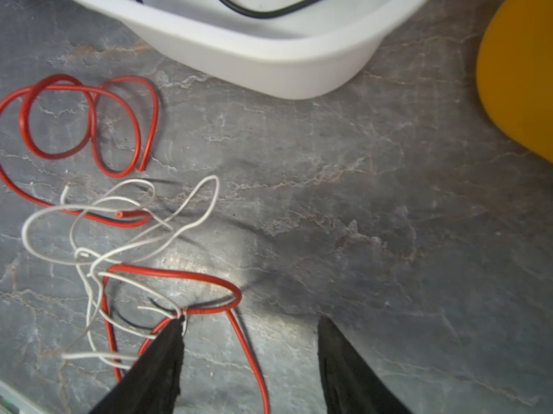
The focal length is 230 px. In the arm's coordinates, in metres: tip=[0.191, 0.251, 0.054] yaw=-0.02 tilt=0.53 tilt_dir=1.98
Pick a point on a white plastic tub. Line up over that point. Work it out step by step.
White plastic tub: pixel (293, 56)
Going straight down, the gripper lands at: (264, 291)
Error right in the picture ~ 0.019 m
Error up in the picture ~ 0.089 m
Picture right, in the arm's axes = (cos(yaw), sin(yaw)) = (cos(-0.02), sin(-0.02)) = (1.000, -0.020)
Picture up, in the arm's axes = (-sin(yaw), cos(yaw)) = (0.020, 1.000)
Move = error right * picture right + error up * picture up = 0.019 * (1.000, -0.020) + 0.089 * (0.020, 1.000) = (0.021, 0.089) m
Target = tip + move = (0.191, 0.251) + (0.021, 0.089) = (0.212, 0.340) m
Length of the move = sqrt(0.021**2 + 0.089**2) = 0.091 m
Lined up before the move (within 0.02 m)? 0.091 >= 0.02, so no
